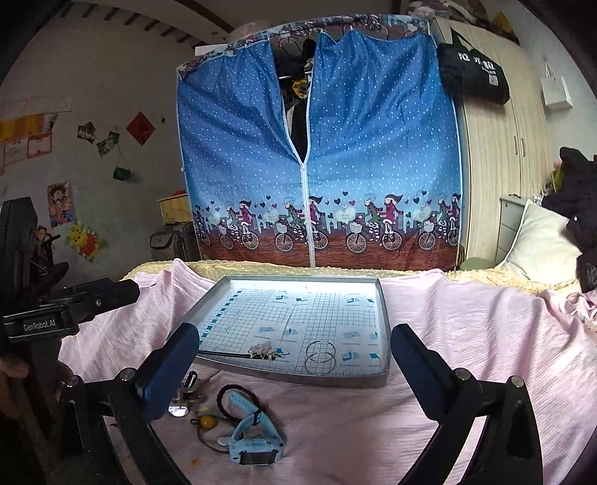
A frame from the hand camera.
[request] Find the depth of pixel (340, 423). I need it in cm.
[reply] approx. 20.6 centimeters
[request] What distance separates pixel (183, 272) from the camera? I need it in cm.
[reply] approx. 55.4 centimeters
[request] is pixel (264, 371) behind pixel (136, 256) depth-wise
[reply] no
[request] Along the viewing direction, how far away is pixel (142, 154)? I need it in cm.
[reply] approx. 191.7 centimeters
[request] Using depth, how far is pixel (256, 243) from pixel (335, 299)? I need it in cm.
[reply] approx. 84.3 centimeters
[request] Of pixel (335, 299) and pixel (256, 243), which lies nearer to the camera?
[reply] pixel (335, 299)
